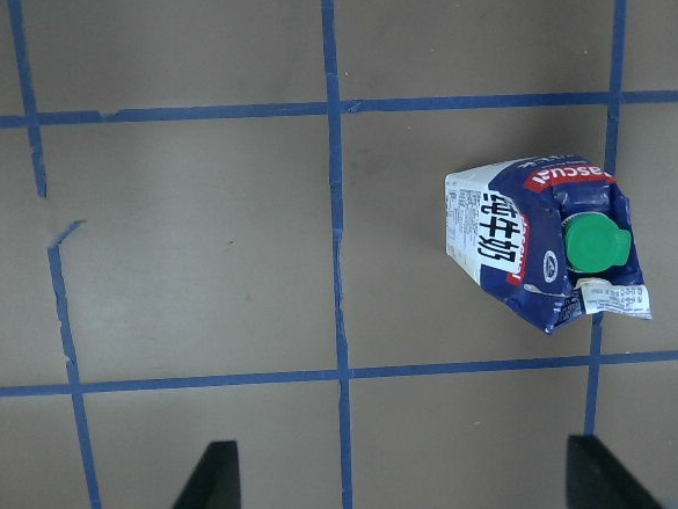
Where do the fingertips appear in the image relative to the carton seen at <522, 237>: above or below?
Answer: below
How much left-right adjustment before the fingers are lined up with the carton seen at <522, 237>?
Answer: right by 8.7 centimeters
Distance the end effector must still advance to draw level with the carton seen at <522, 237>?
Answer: 17.6 centimeters
